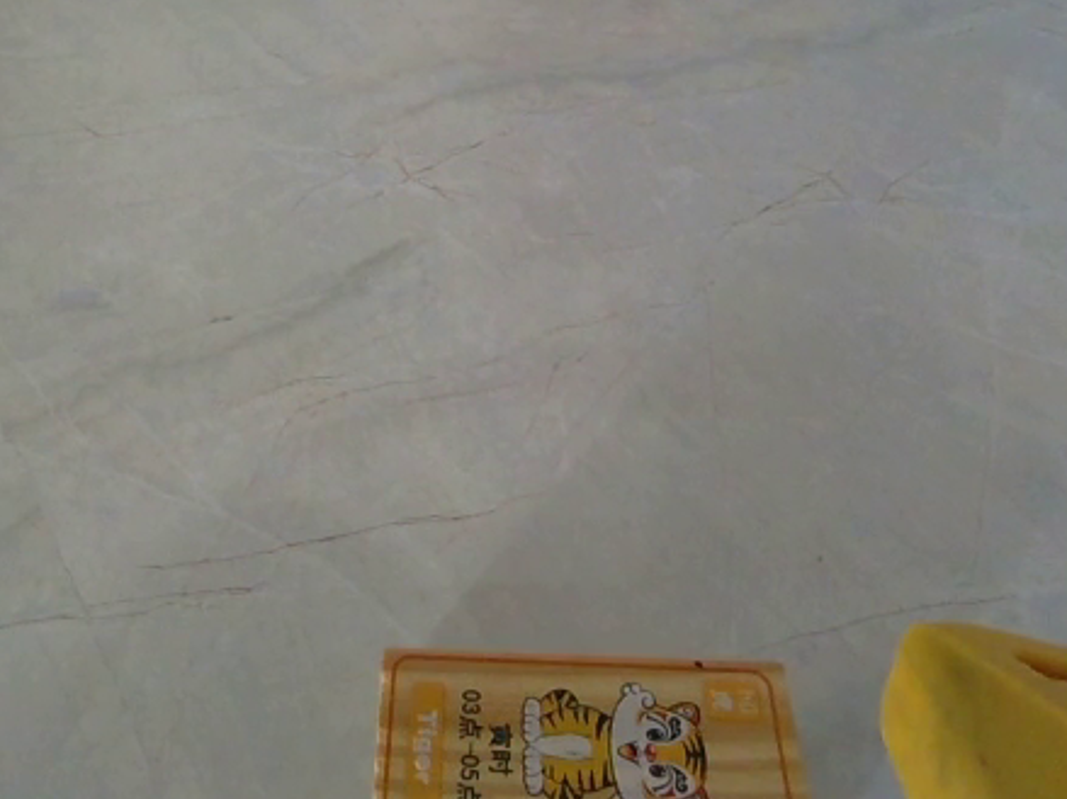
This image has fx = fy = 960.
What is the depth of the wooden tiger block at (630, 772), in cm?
13.5
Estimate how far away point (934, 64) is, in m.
0.251
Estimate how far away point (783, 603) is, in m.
0.162
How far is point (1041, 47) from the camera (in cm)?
25.2
